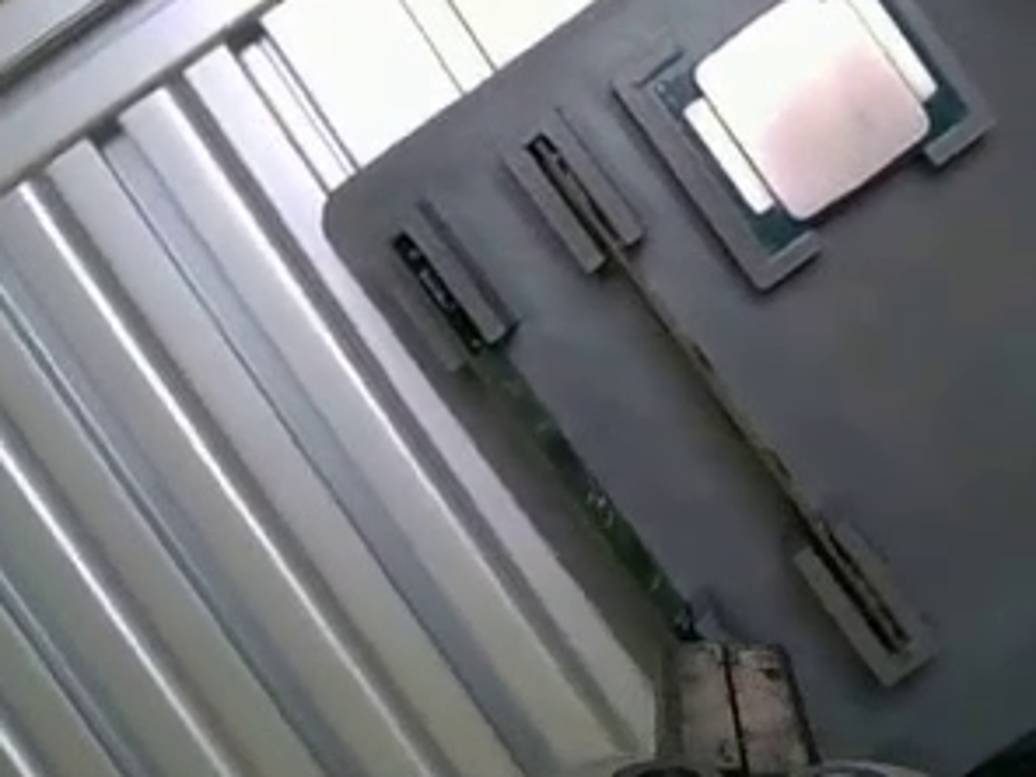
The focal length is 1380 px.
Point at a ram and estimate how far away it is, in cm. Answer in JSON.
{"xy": [712, 393], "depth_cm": 31.7}
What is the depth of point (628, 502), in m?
0.318
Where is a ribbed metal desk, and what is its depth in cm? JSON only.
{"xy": [194, 456], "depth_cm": 32.5}
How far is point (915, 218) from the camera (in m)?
0.315
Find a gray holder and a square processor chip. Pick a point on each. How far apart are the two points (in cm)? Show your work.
Gray holder: at (1002, 348), depth ≈ 31.6 cm
Square processor chip: at (813, 103), depth ≈ 30.0 cm
Difference in the image plane ≈ 7.1 cm
Depth difference = 31.6 − 30.0 = 1.6 cm
Straight-line distance = √(difference in the image plane² + depth difference²) = √(7.1² + 1.6²) = 7.3 cm
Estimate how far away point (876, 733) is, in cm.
31.6
